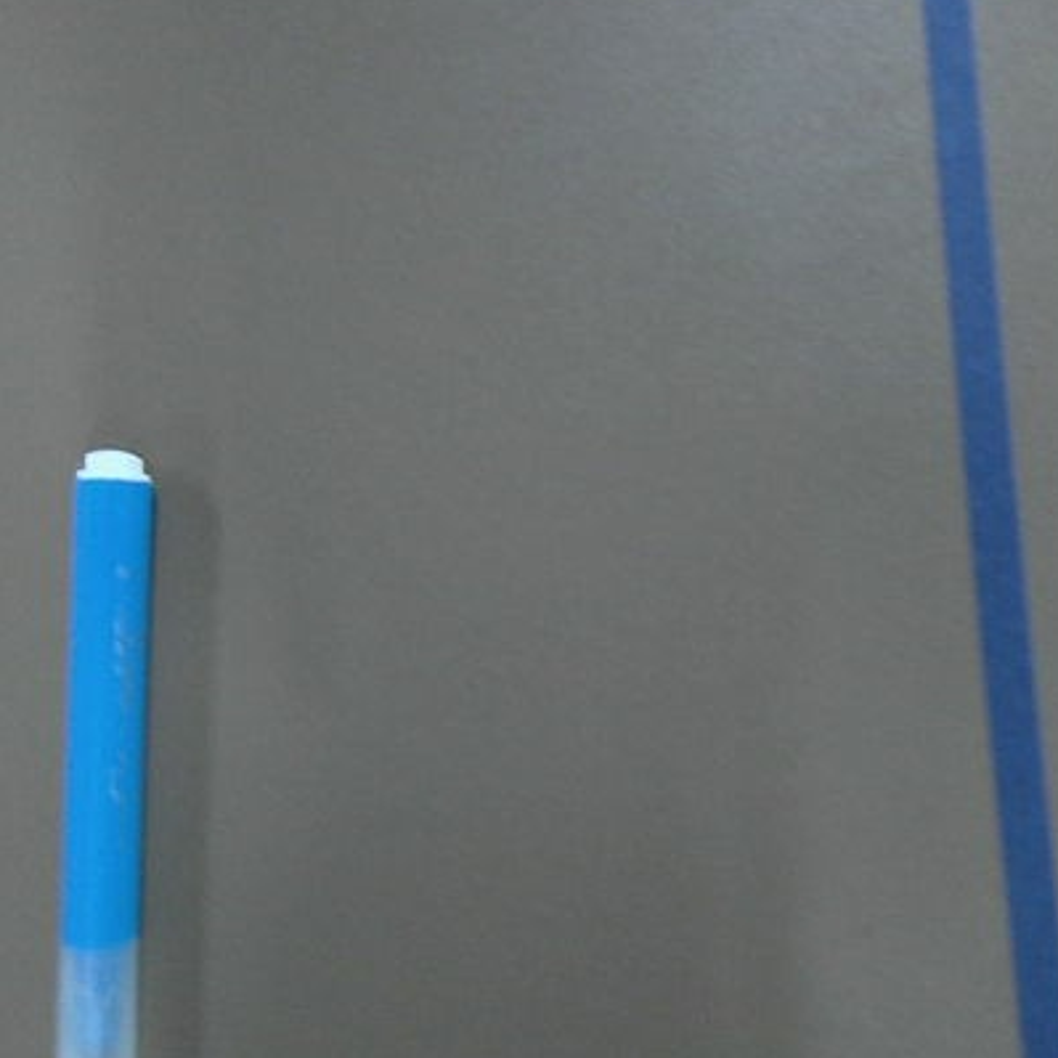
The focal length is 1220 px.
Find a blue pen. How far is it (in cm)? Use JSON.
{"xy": [112, 486], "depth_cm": 25.1}
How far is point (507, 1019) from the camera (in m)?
0.247
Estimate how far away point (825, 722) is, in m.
0.248
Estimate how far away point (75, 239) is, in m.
0.269
